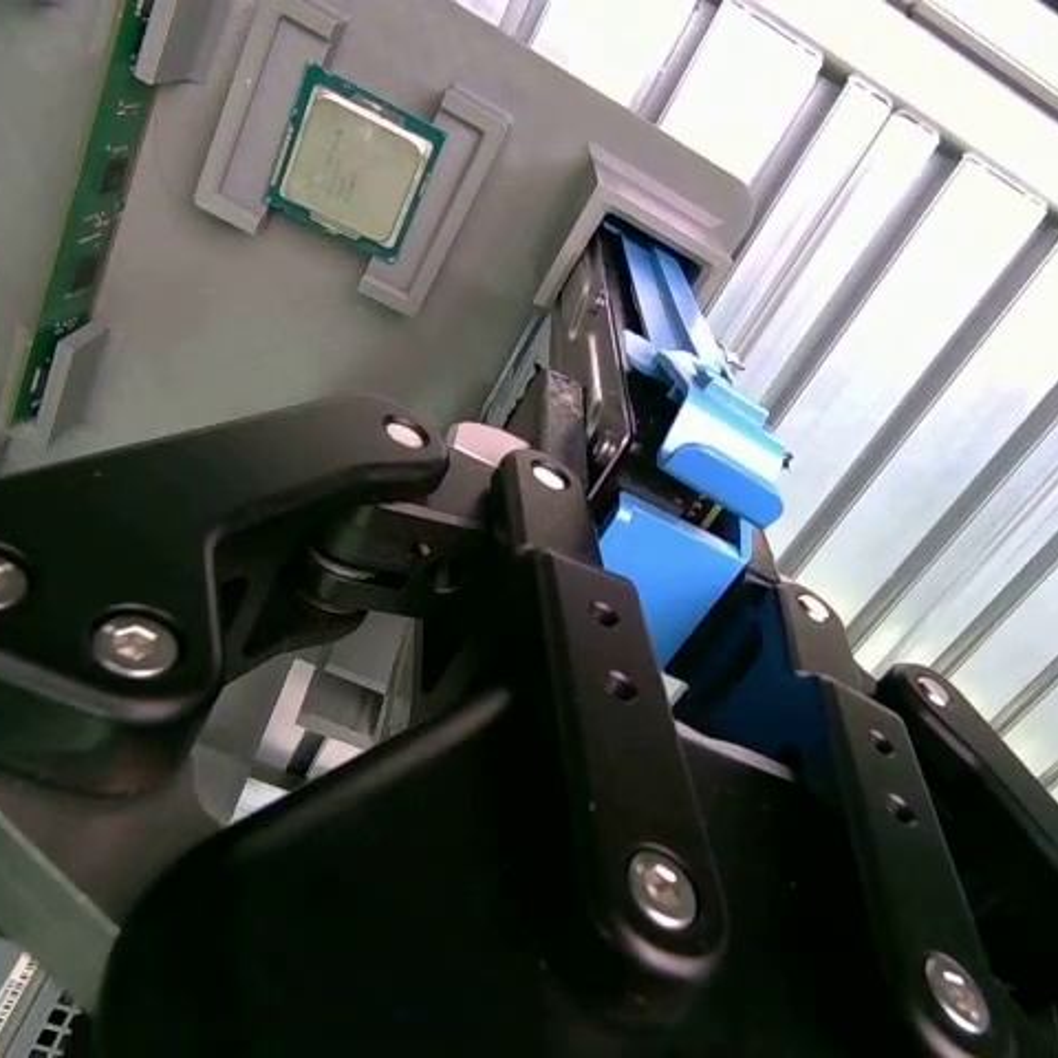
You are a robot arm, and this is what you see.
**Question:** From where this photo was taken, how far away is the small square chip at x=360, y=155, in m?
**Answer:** 0.222m

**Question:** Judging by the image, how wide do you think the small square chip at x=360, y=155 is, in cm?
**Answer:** 3.6cm

